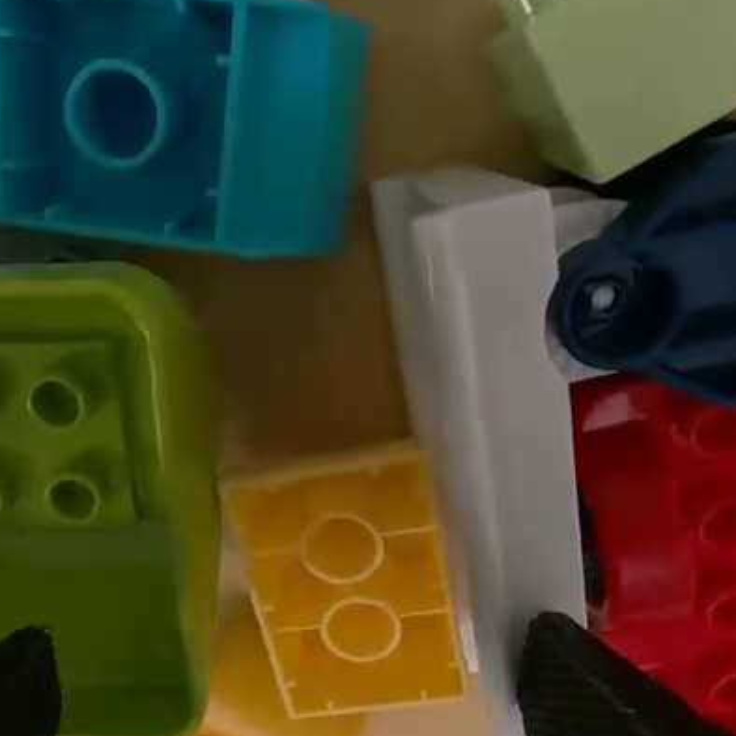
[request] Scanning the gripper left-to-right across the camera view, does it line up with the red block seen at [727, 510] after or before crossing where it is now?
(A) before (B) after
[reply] (B)
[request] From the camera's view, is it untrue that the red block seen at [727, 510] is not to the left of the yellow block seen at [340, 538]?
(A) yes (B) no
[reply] (B)
